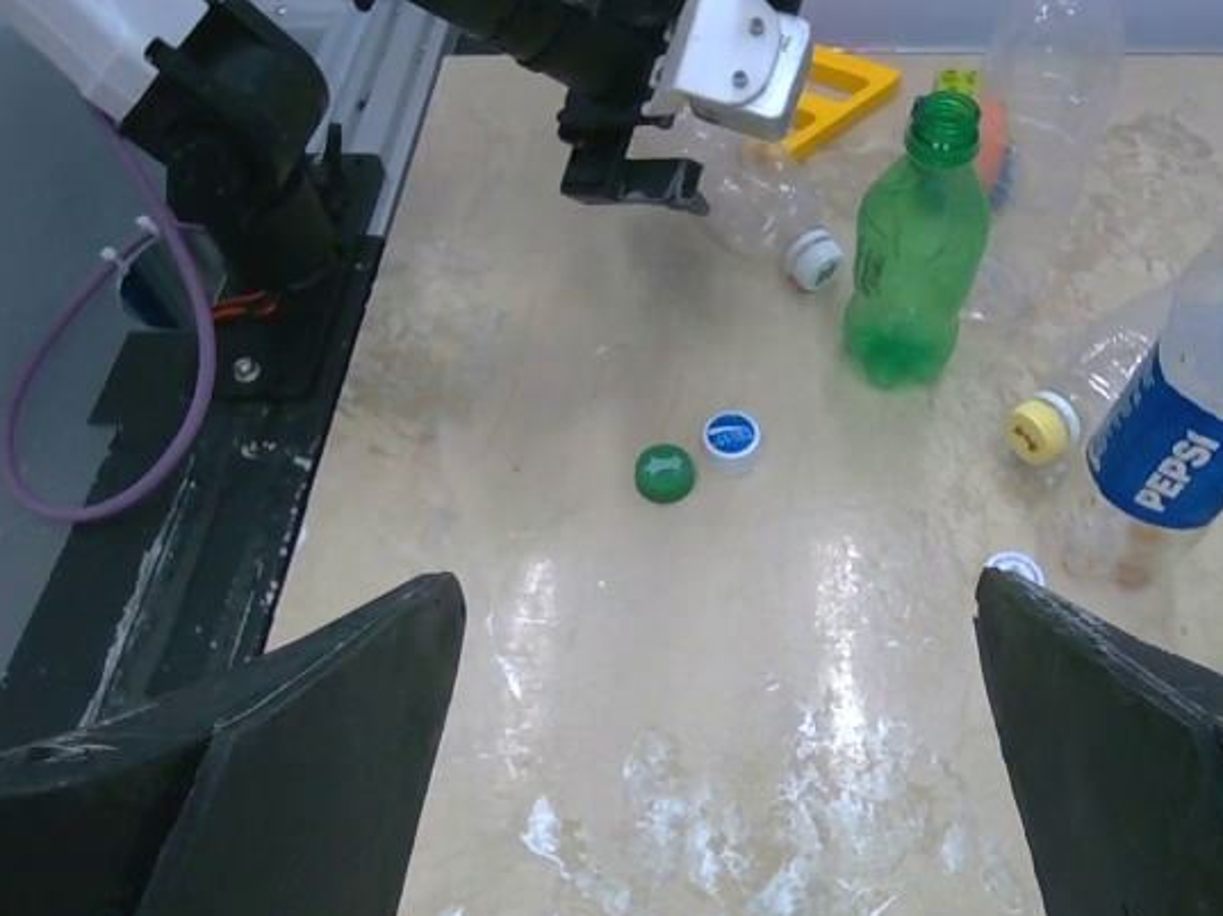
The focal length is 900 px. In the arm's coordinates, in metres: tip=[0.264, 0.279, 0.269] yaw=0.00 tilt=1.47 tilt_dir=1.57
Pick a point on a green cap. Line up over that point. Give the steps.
Green cap: at (663, 470)
Going straight down, the gripper lands at: (722, 879)
Offset right in the image: about -0.030 m
Offset up in the image: about 0.187 m
Image right, in the arm's axes = (cos(yaw), sin(yaw)) = (cos(0.00), sin(0.00)) = (1.000, 0.000)
Image up, in the arm's axes = (-sin(yaw), cos(yaw)) = (0.000, 1.000)
Move = offset right * image right + offset up * image up = -0.030 * (1.000, 0.000) + 0.187 * (0.000, 1.000) = (-0.030, 0.187) m
Goal = tip + move = (0.264, 0.279) + (-0.030, 0.187) = (0.234, 0.466) m
Distance to move = sqrt((-0.030)^2 + 0.187^2) = 0.189 m
Already lined up (within 0.02 m)? 0.189 >= 0.02, so no
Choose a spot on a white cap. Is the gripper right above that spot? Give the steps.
White cap: at (814, 260)
Going straight down, the gripper lands at: (722, 879)
Offset right in the image: about 0.051 m
Offset up in the image: about 0.319 m
Image right, in the arm's axes = (cos(yaw), sin(yaw)) = (cos(0.00), sin(0.00)) = (1.000, 0.000)
Image up, in the arm's axes = (-sin(yaw), cos(yaw)) = (0.000, 1.000)
Move = offset right * image right + offset up * image up = 0.051 * (1.000, 0.000) + 0.319 * (0.000, 1.000) = (0.051, 0.319) m
Goal = tip + move = (0.264, 0.279) + (0.051, 0.319) = (0.315, 0.598) m
Distance to move = sqrt(0.051^2 + 0.319^2) = 0.323 m
Lined up (within 0.02 m)? 0.323 >= 0.02, so no
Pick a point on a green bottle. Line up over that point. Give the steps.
Green bottle: at (925, 210)
Going straight down, the gripper lands at: (722, 879)
Offset right in the image: about 0.089 m
Offset up in the image: about 0.250 m
Image right, in the arm's axes = (cos(yaw), sin(yaw)) = (cos(0.00), sin(0.00)) = (1.000, 0.000)
Image up, in the arm's axes = (-sin(yaw), cos(yaw)) = (0.000, 1.000)
Move = offset right * image right + offset up * image up = 0.089 * (1.000, 0.000) + 0.250 * (0.000, 1.000) = (0.089, 0.250) m
Goal = tip + move = (0.264, 0.279) + (0.089, 0.250) = (0.353, 0.529) m
Distance to move = sqrt(0.089^2 + 0.250^2) = 0.265 m
Already lined up (within 0.02 m)? 0.265 >= 0.02, so no
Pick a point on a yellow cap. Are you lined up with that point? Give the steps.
Yellow cap: at (1037, 431)
Going straight down, the gripper lands at: (722, 879)
Offset right in the image: about 0.149 m
Offset up in the image: about 0.190 m
Image right, in the arm's axes = (cos(yaw), sin(yaw)) = (cos(0.00), sin(0.00)) = (1.000, 0.000)
Image up, in the arm's axes = (-sin(yaw), cos(yaw)) = (0.000, 1.000)
Move = offset right * image right + offset up * image up = 0.149 * (1.000, 0.000) + 0.190 * (0.000, 1.000) = (0.149, 0.190) m
Goal = tip + move = (0.264, 0.279) + (0.149, 0.190) = (0.413, 0.469) m
Distance to move = sqrt(0.149^2 + 0.190^2) = 0.241 m
Lined up (within 0.02 m)? 0.241 >= 0.02, so no
